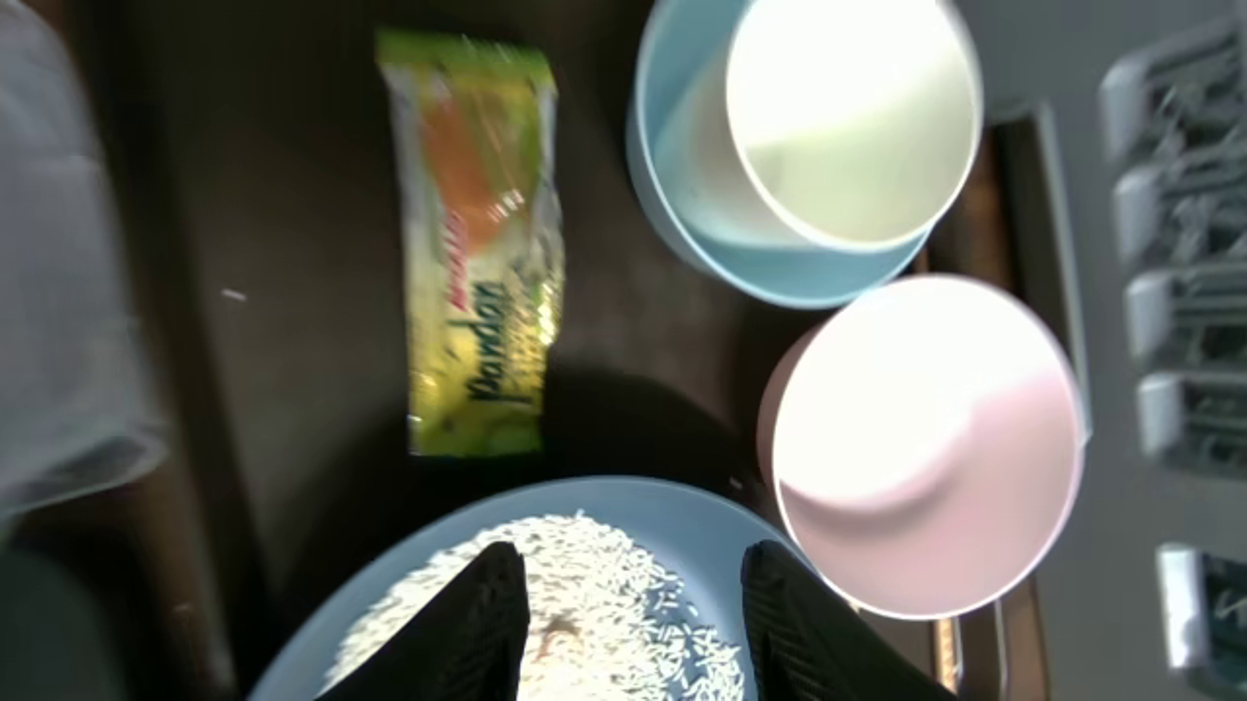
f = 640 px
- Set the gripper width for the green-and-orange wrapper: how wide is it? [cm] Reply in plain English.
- 5.0 centimetres
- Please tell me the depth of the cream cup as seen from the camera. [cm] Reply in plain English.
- It's about 18.9 centimetres away.
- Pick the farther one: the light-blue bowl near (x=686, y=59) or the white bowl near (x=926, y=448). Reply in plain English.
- The white bowl is deeper.
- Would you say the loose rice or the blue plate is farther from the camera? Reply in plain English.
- The loose rice is farther.
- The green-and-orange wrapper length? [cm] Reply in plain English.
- Maybe 14.0 centimetres.
